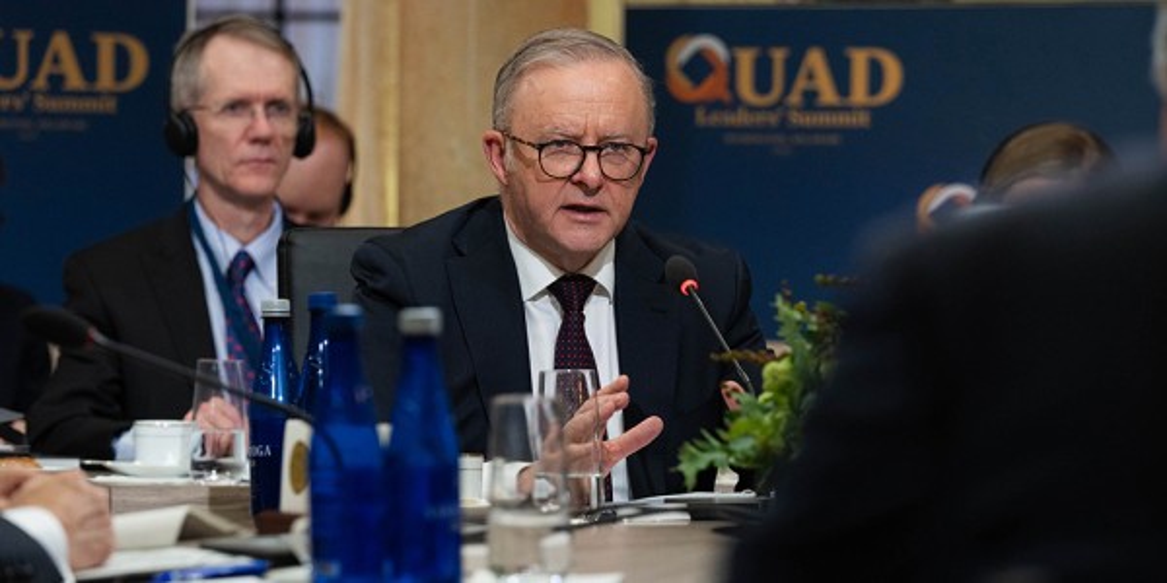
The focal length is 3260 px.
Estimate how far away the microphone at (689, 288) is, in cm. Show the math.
Edge pixels: (678, 255), (745, 390)
Real size across the line of sight: about 26.8 cm
Size in the image = sqrt((745 - 678)^2 + (390 - 255)^2) = 151 px
Depth = focal length * real size / size in the image = 3260 * 26.8 / 151 = 578.6 cm
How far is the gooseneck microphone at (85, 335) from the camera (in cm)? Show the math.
Edge pixels: (30, 311), (310, 422)
Real size across the line of sight: about 37.0 cm
Size in the image = sqrt((310 - 30)^2 + (422 - 311)^2) = 301 px
Depth = focal length * real size / size in the image = 3260 * 37.0 / 301 = 400.7 cm
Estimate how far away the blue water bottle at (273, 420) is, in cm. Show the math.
Edge pixels: (285, 299), (258, 514)
Real size across the line of sight: about 32.8 cm
Size in the image = sqrt((285 - 258)^2 + (514 - 299)^2) = 217 px
Depth = focal length * real size / size in the image = 3260 * 32.8 / 217 = 492.8 cm
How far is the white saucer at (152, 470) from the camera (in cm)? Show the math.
Edge pixels: (106, 466), (189, 474)
Real size across the line of sight: about 14.5 cm
Size in the image = sqrt((189 - 106)^2 + (474 - 466)^2) = 83 px
Depth = focal length * real size / size in the image = 3260 * 14.5 / 83 = 569.5 cm
